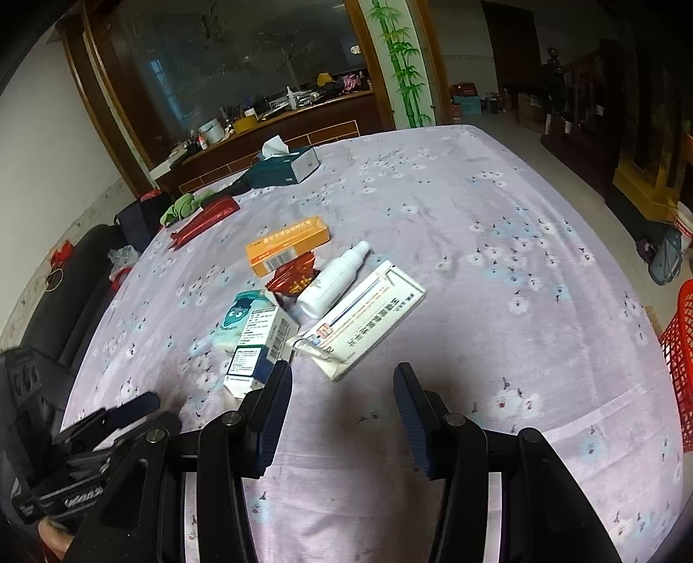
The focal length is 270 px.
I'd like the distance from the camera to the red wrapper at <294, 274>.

9.4 inches.

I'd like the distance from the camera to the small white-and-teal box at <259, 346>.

8.0 inches.

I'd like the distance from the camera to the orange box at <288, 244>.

12.4 inches.

